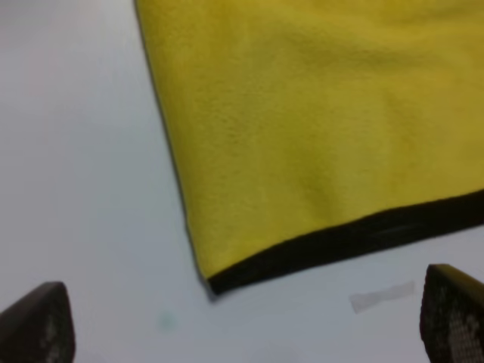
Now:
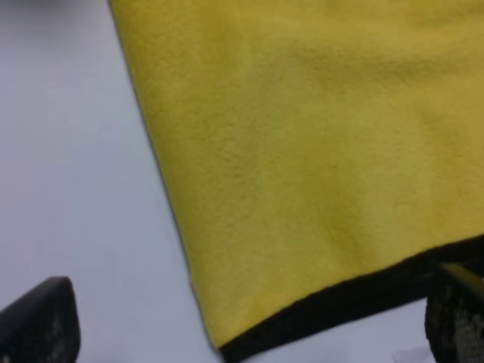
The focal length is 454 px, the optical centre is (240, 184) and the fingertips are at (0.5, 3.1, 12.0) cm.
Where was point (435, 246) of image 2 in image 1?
[389, 208]
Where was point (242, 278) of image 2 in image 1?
[231, 222]
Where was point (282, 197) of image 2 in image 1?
[268, 158]
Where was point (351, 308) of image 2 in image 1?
[319, 255]
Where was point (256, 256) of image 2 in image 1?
[244, 206]
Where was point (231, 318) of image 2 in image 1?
[220, 254]
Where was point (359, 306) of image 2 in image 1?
[325, 255]
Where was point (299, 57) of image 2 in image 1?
[289, 39]
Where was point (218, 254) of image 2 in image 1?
[213, 200]
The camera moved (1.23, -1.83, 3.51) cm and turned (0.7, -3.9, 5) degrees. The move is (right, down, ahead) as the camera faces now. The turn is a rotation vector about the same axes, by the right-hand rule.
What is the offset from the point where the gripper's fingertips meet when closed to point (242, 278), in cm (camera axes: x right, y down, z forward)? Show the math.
Same point in image 1: (231, 222)
Lens distortion: small
With the camera's turn undone = (231, 222) rotated by (-0.7, 3.9, -5) degrees = (265, 227)
Parallax in y = 227 - 278 = -51 px
Pixels from centre = 227 - 184 = 43 px
Depth = (focal length · move down - pixels from centre · move ahead) / parallax = (454 · (-1.83) - 43 · 3.51) / (-51) = (-830.82 - 150.93) / (-51) = -981.75 / (-51) = 19.2 cm
Right of the camera = (x - centre x) · depth / focal length = (242 - 240) · 19.2 / 454 = 0.1 cm
Down from the camera = (y - centre y) · depth / focal length = (278 - 184) · 19.2 / 454 = 4.0 cm
Offset = (right, down, depth) - fingertips = (0.1, 4.0, 19.2) - (0.5, 3.1, 12.0) = (-0.4, 0.9, 7.2) cm
Would the fingertips close on that exact spot? no
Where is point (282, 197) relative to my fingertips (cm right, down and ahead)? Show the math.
Same point in image 1: (268, 158)
Lens distortion: small
With the camera's turn undone = (268, 158) rotated by (-0.7, 3.9, -5) degrees = (297, 160)
Parallax in y = 160 - 197 = -37 px
Pixels from centre = 160 - 184 = -24 px
Depth = (focal length · move down - pixels from centre · move ahead) / parallax = (454 · (-1.83) - (-24) · 3.51) / (-37) = (-830.82 - (-84.24)) / (-37) = -746.58 / (-37) = 20.2 cm
Right of the camera = (x - centre x) · depth / focal length = (282 - 240) · 20.2 / 454 = 1.9 cm
Down from the camera = (y - centre y) · depth / focal length = (197 - 184) · 20.2 / 454 = 0.6 cm
Offset = (right, down, depth) - fingertips = (1.9, 0.6, 20.2) - (0.5, 3.1, 12.0) = (1.4, -2.5, 8.2) cm
Would the fingertips close on that exact spot? no
